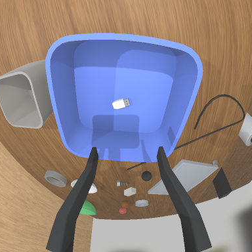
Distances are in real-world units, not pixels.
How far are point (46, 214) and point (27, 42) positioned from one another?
82.8cm

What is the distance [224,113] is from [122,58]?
273 mm

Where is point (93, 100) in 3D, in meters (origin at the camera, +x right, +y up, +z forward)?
(-0.063, 0.050, 0.235)

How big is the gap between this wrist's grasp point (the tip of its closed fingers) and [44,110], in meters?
0.141

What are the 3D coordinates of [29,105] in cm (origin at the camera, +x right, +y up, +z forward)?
(-21.3, 4.4, 21.6)

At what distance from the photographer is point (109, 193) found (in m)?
0.513

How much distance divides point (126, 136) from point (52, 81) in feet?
0.596

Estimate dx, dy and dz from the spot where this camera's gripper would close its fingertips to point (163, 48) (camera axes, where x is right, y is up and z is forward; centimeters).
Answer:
(6.0, 15.4, 4.9)

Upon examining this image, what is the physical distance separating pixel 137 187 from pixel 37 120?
433 mm

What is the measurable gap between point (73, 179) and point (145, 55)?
491 mm

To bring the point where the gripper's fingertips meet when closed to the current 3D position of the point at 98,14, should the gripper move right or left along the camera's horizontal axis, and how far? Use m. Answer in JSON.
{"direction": "left", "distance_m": 0.046}

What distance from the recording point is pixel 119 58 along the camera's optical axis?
0.187 meters

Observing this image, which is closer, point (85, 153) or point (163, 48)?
point (163, 48)

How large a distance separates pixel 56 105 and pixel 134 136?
17.0 centimetres

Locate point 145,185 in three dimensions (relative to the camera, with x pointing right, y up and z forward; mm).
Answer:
(76, -240, 458)

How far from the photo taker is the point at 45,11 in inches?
4.84

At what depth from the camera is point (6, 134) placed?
31.1cm

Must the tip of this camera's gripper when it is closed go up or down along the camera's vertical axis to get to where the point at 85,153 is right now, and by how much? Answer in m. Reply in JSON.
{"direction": "down", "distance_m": 0.025}

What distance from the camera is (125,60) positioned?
0.617 feet

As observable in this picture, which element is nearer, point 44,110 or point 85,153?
point 44,110

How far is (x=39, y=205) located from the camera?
1.609 feet

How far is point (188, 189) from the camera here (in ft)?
1.595

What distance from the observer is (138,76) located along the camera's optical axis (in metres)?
0.205

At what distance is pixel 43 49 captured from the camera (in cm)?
17.0
